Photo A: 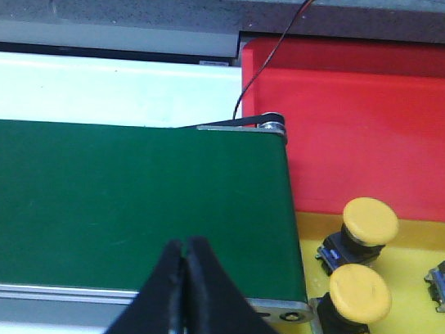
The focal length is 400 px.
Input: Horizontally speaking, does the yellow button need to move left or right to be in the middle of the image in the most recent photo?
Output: Left.
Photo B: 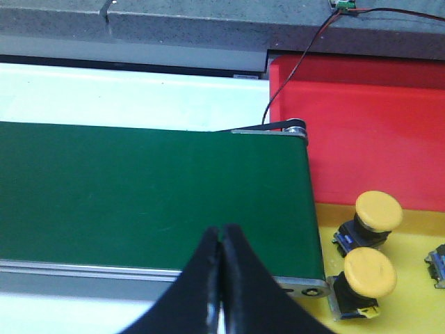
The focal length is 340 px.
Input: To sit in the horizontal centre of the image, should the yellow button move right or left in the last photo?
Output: Left.
